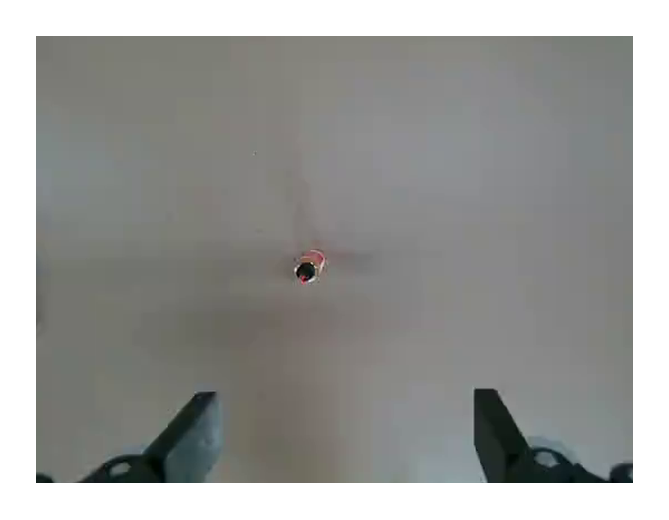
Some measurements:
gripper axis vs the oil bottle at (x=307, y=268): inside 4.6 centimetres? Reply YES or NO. NO
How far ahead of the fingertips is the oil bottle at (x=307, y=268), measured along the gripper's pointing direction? 40.6 centimetres
